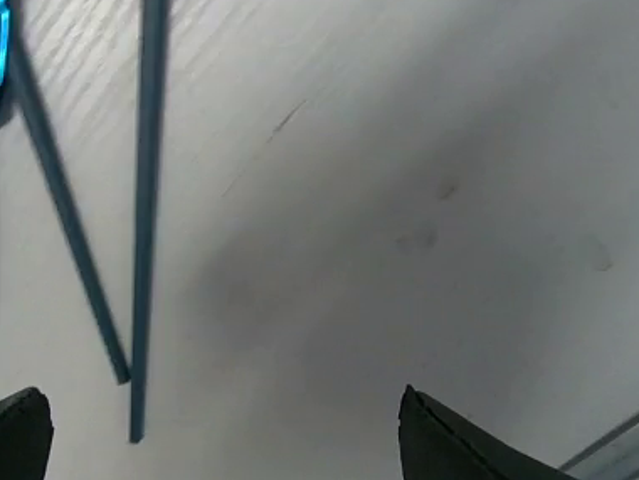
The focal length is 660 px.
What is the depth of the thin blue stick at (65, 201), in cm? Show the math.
Physical size ≈ 11.3 cm
Edge pixels: (10, 42), (127, 381)
Apparent size = √((127 - 10)² + (381 - 42)²) = 359 px
Distance from the camera = focal length × physical size / apparent size = 660 × 11.3 / 359 = 20.8 cm
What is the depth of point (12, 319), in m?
0.227
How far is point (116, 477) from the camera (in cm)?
25.6
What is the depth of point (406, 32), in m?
0.179
